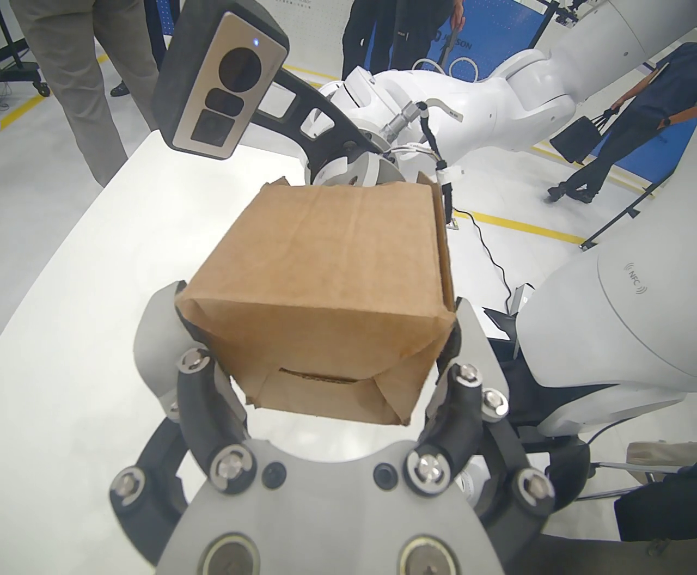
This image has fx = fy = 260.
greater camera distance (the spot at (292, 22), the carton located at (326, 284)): spot at (292, 22)
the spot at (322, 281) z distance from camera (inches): 3.2
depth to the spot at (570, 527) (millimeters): 798
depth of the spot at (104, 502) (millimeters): 230
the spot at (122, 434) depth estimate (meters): 0.267
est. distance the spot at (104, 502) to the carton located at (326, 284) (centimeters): 33.9
